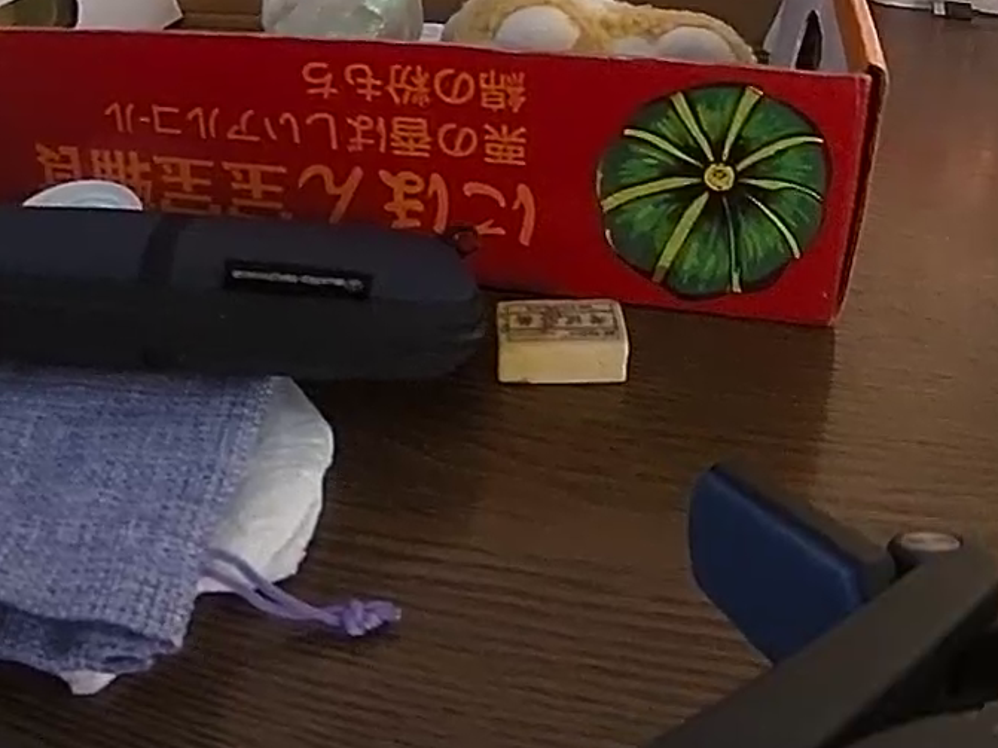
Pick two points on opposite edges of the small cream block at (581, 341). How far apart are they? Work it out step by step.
Physical size ~ 3.2 cm
Edges: (497, 343), (628, 341)
Size in the image = sqrt((628 - 497)**2 + (343 - 341)**2) = 131 px
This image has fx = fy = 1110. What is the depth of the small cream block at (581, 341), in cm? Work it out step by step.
Depth = focal length * physical size / size in the image = 1110 * 3.2 / 131 = 27.1 cm
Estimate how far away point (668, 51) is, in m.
0.334
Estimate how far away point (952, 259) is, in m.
0.303
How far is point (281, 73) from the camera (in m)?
0.291
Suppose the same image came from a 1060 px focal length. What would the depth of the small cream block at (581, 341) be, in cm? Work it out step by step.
Depth = focal length * physical size / size in the image = 1060 * 3.2 / 131 = 25.9 cm
